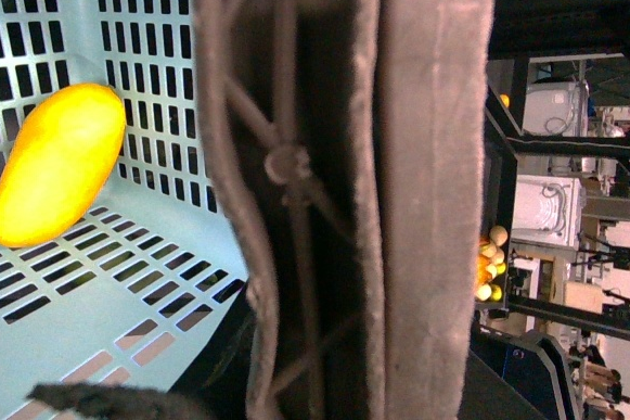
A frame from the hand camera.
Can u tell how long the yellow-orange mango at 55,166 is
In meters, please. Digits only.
0.113

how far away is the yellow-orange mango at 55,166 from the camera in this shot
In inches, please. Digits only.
10.5

